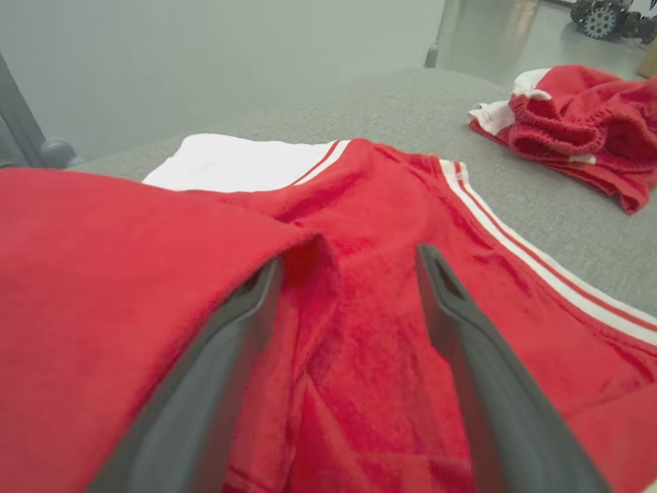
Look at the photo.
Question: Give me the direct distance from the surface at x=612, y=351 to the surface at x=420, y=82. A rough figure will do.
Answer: Approx. 36 centimetres.

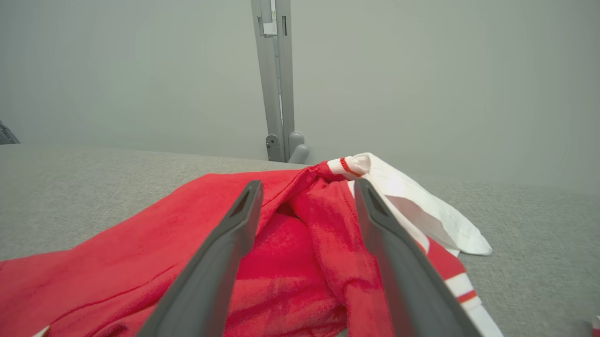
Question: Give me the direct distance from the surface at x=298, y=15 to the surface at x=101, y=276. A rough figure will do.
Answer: Approx. 51 centimetres.

